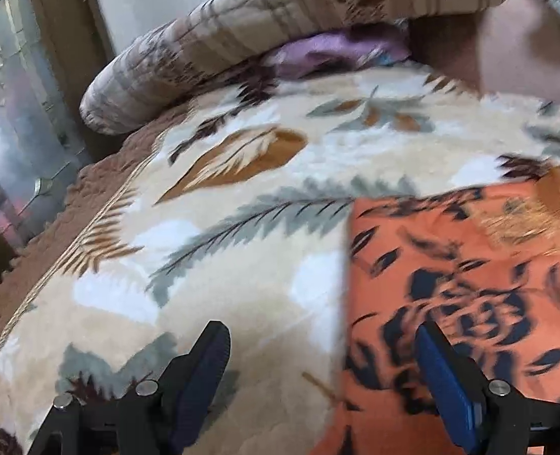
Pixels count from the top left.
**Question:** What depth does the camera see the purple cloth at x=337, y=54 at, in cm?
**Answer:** 38 centimeters

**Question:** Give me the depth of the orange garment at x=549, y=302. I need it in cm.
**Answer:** 11 centimeters

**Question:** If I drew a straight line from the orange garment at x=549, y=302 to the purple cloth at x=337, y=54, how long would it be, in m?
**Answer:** 0.39 meters

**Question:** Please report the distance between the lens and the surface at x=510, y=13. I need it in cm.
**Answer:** 31 centimeters

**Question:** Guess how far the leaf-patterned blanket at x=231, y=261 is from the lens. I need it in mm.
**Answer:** 221 millimeters

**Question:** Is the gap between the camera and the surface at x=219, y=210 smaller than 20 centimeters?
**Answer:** no

